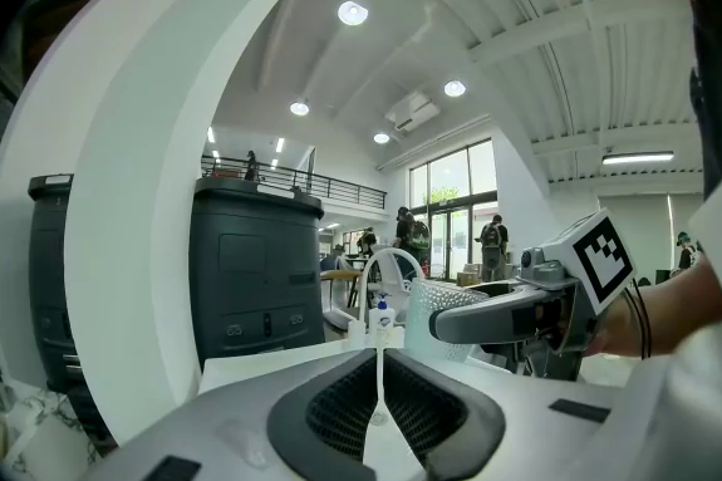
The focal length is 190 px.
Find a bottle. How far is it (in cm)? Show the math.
Pixel: (381, 318)
Endpoints: (382, 295), (382, 347)
Size in pixels = 347 - 295 = 52 px
True size ≈ 17.7 cm
Depth = focal length × true size / size in pixels = 190 × 17.7 / 52 = 64.7 cm
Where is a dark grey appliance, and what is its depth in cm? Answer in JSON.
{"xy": [255, 285], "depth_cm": 56.2}
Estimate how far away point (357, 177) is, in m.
6.22
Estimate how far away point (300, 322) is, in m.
0.69
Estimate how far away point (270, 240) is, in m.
0.60
